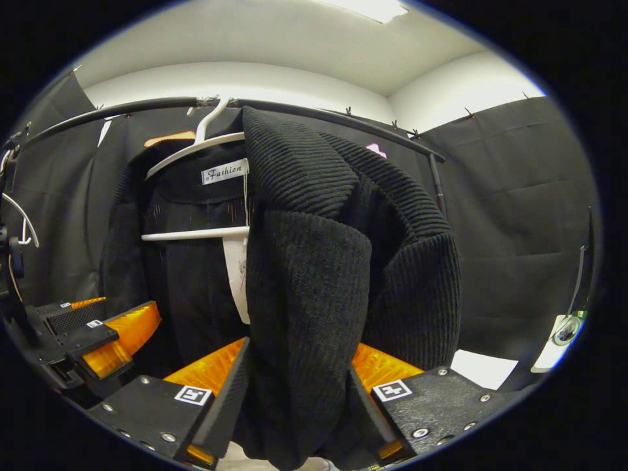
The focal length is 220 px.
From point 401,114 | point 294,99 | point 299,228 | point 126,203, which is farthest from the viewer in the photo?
point 401,114

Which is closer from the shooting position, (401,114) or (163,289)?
(163,289)

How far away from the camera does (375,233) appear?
0.429 ft

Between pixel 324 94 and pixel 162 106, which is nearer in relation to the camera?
pixel 162 106

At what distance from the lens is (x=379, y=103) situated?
2.355m

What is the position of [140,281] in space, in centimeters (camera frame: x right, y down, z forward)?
(-18.0, 5.5, 15.8)

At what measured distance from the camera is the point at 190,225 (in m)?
0.174

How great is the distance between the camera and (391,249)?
0.126 m

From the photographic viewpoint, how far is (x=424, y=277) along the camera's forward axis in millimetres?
110

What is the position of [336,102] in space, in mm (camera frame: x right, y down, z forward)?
(329, -1796, 2024)

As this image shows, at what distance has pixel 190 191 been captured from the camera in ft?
0.576

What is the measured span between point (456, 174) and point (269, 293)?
140.9 cm

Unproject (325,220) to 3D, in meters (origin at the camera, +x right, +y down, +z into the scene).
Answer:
(0.006, -0.009, 0.111)

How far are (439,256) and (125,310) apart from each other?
0.271 meters

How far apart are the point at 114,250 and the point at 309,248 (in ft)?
0.654

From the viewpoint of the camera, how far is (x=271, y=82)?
5.528 feet

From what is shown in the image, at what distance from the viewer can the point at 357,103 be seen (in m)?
2.161

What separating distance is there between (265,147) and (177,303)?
18.5cm

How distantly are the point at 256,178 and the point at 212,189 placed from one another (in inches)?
2.66

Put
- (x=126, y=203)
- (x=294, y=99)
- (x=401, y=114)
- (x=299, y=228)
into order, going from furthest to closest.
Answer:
(x=401, y=114) → (x=294, y=99) → (x=126, y=203) → (x=299, y=228)

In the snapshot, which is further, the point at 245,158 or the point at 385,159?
the point at 245,158

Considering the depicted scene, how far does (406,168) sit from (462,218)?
517mm

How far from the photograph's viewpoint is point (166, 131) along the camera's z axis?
0.763 m
